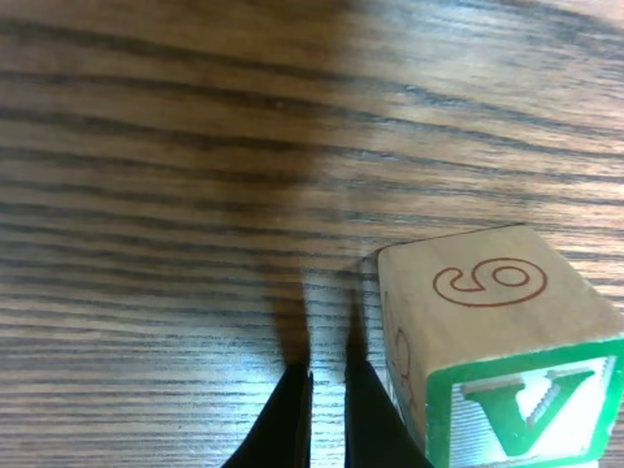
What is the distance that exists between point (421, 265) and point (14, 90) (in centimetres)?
6.9

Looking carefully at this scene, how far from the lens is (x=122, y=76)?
6.2 centimetres

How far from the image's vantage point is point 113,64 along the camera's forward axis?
0.061 m

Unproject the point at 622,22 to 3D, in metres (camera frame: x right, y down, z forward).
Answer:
(0.047, -0.032, 0.063)

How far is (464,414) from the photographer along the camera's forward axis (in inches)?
2.31

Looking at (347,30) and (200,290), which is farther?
(200,290)

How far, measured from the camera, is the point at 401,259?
0.249ft

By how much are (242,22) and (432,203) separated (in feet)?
0.142

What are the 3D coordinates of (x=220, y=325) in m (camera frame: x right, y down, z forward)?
(-0.019, 0.019, 0.087)

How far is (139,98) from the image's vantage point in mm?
64

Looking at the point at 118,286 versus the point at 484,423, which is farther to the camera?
the point at 118,286

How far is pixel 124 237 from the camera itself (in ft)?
0.248

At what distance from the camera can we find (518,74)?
0.066 meters

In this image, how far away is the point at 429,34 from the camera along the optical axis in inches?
2.44

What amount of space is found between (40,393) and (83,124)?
64 millimetres

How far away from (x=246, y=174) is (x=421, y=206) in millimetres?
32

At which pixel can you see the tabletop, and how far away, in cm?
[100, 156], 6.8 cm
